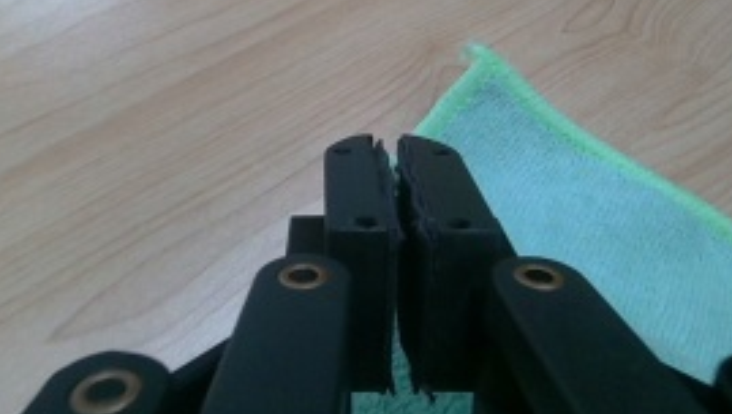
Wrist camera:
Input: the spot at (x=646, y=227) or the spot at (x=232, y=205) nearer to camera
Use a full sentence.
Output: Measured from the camera, the closer of the spot at (x=646, y=227) and the spot at (x=232, y=205) is the spot at (x=232, y=205).
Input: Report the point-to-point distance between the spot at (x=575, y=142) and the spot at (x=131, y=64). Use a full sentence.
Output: Between the spot at (x=575, y=142) and the spot at (x=131, y=64), the distance is 0.141 m.
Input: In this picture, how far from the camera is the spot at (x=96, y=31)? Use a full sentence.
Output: The range from the camera to the spot at (x=96, y=31) is 0.178 m.
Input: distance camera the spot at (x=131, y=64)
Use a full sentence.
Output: Along the camera's viewing axis, the spot at (x=131, y=64) is 0.175 m out.
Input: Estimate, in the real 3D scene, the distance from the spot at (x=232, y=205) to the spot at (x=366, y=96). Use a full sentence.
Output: The spot at (x=366, y=96) lies at a distance from the spot at (x=232, y=205) of about 0.057 m.
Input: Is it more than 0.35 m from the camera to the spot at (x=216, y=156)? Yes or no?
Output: no
